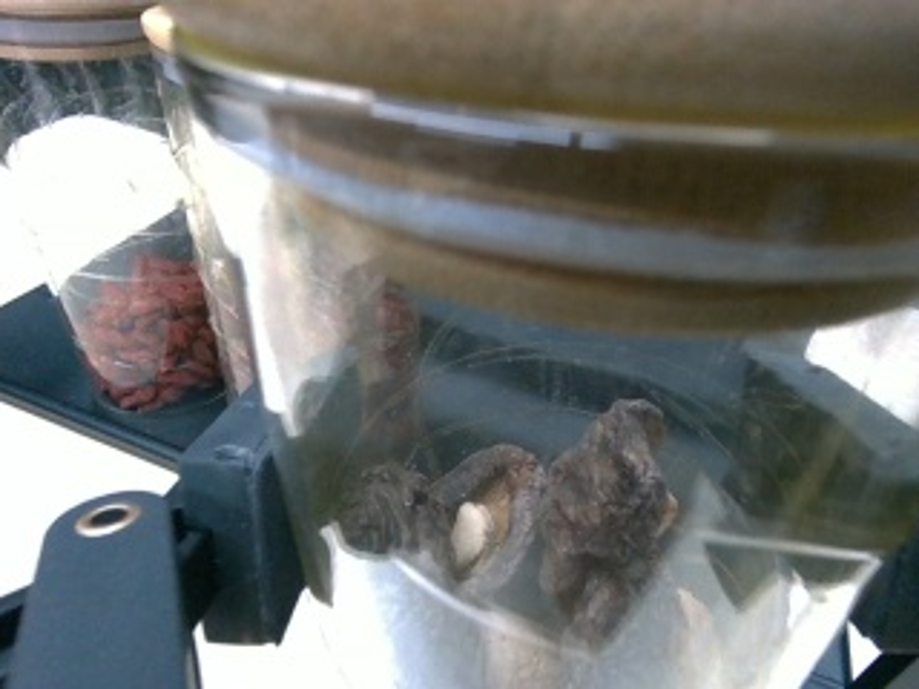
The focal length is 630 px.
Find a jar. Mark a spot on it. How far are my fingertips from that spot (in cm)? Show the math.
Where the fingertips would meet: pixel (539, 392), depth: about 11.2 cm
Jar: pixel (53, 58), depth: about 17.7 cm
Ahead = object depth - fingertip depth = 17.7 - 11.2 = 6.5 cm
Right of the fingertips: about -13.4 cm
Down from the fingertips: about -9.0 cm
Distance = sqrt(ahead^2 + right^2 + down^2) = sqrt(6.5^2 + (-13.4)^2 + (-9.0)^2) = 17.4 cm
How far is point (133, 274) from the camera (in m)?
0.22
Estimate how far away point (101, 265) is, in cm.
21.5
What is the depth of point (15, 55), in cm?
17.6
